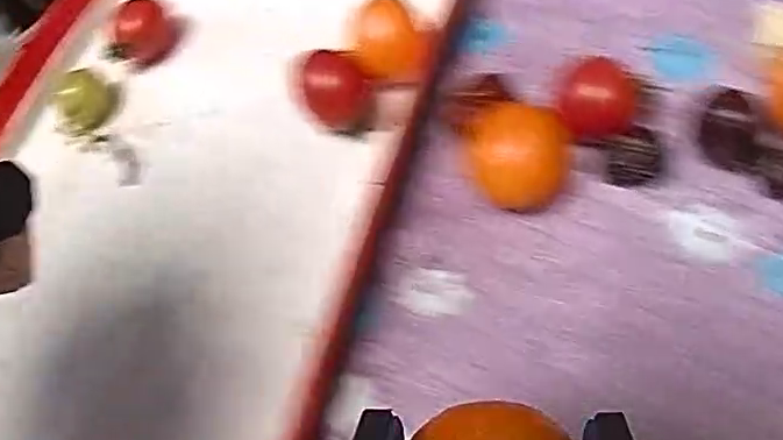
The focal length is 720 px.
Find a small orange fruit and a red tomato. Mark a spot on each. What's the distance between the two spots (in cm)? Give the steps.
Small orange fruit: pixel (517, 154), depth ≈ 22.8 cm
Red tomato: pixel (595, 100), depth ≈ 24.1 cm
Offset across the image ≈ 3.4 cm
Depth offset = 24.1 - 22.8 = 1.3 cm
Total distance = √(offset across the image² + depth offset²) = √(3.4² + 1.3²) = 3.6 cm
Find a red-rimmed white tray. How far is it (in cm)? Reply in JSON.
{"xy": [109, 426], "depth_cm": 21.5}
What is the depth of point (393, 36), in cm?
26.4
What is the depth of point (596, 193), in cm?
24.7
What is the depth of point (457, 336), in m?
0.224
